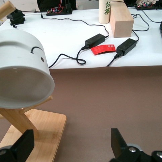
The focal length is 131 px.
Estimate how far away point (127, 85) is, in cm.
48.0
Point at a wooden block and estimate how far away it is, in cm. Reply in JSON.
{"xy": [122, 20], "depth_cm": 65.7}
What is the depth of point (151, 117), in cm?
39.0
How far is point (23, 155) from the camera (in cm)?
12.3
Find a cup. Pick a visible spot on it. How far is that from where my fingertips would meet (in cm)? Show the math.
Where the fingertips would meet: at (73, 131), depth ~ 16.4 cm
Cup: at (13, 72), depth ~ 19.0 cm
Ahead = object depth - fingertip depth = 19.0 - 16.4 = 2.6 cm
Right of the fingertips ~ -9.0 cm
Down from the fingertips ~ -7.6 cm
Straight-line distance = sqrt(ahead**2 + right**2 + down**2) = sqrt(2.6**2 + (-9.0)**2 + (-7.6)**2) = 12.1 cm
